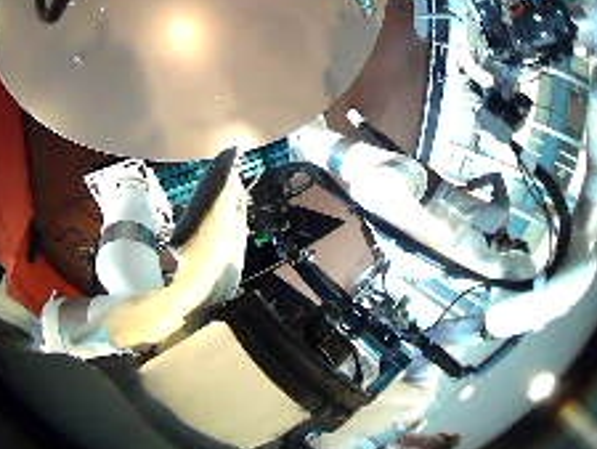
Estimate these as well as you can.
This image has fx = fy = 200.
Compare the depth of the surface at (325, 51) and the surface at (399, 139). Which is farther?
Farther: the surface at (399, 139)
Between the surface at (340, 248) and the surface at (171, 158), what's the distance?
Straight line: 2.809 metres.
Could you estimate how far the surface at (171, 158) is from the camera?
About 0.273 metres.
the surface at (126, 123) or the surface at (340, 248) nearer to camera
Closer: the surface at (126, 123)
